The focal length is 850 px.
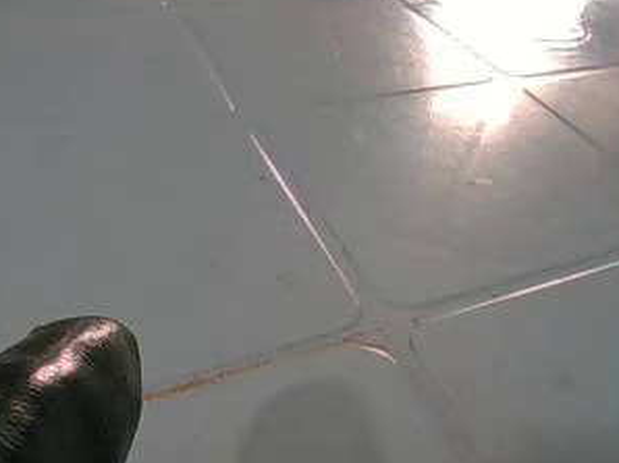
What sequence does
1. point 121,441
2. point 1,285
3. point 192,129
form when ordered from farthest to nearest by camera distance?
1. point 192,129
2. point 1,285
3. point 121,441

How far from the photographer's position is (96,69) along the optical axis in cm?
31.5

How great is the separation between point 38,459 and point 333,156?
20.1 centimetres

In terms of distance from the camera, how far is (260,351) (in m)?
0.181

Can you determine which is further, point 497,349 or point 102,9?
point 102,9

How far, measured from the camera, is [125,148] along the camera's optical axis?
0.854 ft

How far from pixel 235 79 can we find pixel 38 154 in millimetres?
88

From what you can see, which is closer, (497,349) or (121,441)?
(121,441)

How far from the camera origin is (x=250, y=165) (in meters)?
0.256

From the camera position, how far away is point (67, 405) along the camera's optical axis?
0.080 metres

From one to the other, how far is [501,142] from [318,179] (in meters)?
0.072

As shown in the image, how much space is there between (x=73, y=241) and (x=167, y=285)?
30mm

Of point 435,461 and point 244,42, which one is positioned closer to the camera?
point 435,461

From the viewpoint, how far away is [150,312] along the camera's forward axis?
0.191 metres

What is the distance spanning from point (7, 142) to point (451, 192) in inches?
5.21

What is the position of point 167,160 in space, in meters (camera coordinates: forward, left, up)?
(0.255, 0.042, 0.020)

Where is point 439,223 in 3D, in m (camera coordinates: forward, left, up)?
(0.234, -0.036, 0.002)

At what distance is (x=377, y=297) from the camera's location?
0.662 ft

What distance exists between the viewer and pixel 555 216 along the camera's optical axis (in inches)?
9.54

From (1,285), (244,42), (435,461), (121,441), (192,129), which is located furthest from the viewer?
(244,42)

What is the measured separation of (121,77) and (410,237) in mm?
137

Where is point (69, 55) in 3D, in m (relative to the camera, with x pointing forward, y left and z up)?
(0.326, 0.088, 0.064)

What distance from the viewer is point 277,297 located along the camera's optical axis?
199mm
